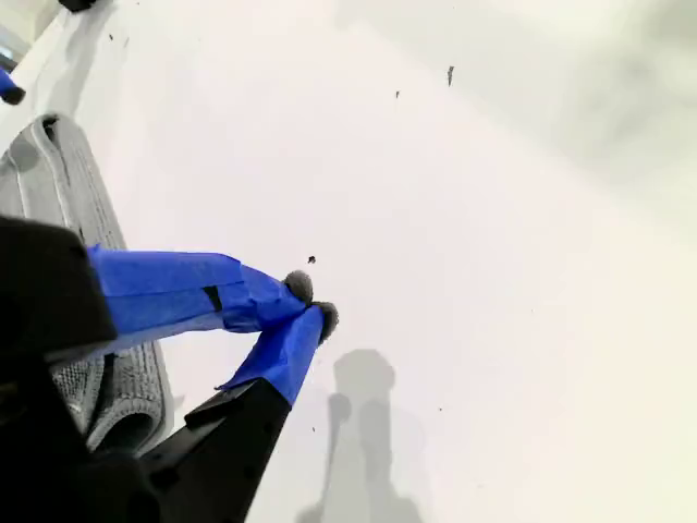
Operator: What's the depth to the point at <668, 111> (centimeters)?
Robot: 13 centimeters.
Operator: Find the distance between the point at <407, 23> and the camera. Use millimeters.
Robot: 212 millimeters.
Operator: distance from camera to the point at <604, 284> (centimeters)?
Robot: 13 centimeters.
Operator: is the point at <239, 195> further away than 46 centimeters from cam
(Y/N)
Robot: N.
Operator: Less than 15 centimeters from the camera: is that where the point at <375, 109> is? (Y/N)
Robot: N.
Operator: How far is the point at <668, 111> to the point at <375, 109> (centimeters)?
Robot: 10 centimeters.
